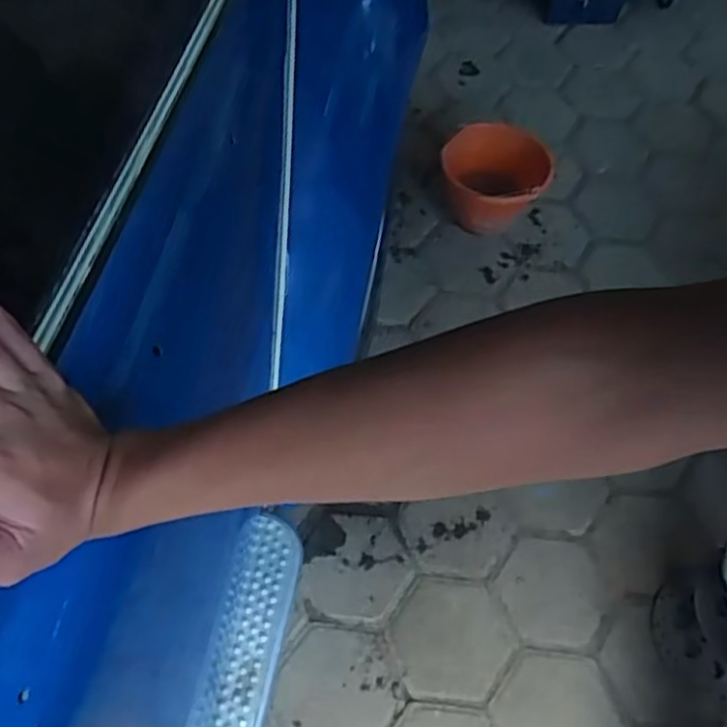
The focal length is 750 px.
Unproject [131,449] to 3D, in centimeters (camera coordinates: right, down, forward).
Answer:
(-12.2, 4.5, 39.1)

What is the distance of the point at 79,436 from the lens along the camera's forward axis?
375 mm

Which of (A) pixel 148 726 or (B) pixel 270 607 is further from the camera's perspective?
(A) pixel 148 726

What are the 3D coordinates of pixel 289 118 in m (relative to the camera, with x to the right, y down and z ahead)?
(-0.087, -0.289, 0.879)

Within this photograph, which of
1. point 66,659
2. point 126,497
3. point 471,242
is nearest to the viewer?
point 126,497

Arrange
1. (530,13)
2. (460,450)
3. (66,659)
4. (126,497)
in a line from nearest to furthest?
(460,450)
(126,497)
(66,659)
(530,13)

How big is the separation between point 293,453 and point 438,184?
144.6 cm

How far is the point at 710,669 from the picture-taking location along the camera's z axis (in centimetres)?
117.4

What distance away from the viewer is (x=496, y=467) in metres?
0.311

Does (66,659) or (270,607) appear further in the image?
(66,659)

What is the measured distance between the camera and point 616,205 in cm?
159.3

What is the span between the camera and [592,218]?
1.583 metres

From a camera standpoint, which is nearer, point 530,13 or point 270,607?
point 270,607

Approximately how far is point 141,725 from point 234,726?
34.2 centimetres

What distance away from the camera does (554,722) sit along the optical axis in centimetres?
115.3

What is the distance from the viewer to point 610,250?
1588mm

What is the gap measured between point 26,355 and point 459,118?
154.5cm

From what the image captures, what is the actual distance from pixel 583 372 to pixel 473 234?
1.382 meters

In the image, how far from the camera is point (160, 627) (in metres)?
1.219

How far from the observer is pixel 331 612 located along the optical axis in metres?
1.230

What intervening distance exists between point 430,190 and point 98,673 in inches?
45.97

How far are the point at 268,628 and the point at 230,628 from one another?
4.9cm

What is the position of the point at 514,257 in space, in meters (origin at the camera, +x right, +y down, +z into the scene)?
(0.323, -0.226, 1.589)
